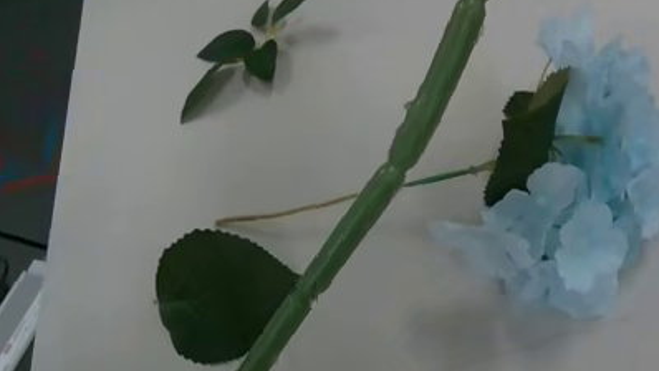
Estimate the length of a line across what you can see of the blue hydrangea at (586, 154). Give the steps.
Real span ≈ 15.4 cm
Edge pixels: (508, 296), (642, 54)
Apparent span = √((642 - 508)² + (296 - 54)²) = 277 px
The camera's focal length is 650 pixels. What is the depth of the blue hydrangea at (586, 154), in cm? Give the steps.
Depth = focal length · real span / apparent span = 650 · 15.4 / 277 = 36.1 cm
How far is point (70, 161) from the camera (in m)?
0.573
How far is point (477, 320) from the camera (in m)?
0.395
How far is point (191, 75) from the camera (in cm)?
59.3
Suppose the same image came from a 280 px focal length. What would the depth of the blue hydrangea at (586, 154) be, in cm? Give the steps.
Depth = focal length · real span / apparent span = 280 · 15.4 / 277 = 15.6 cm
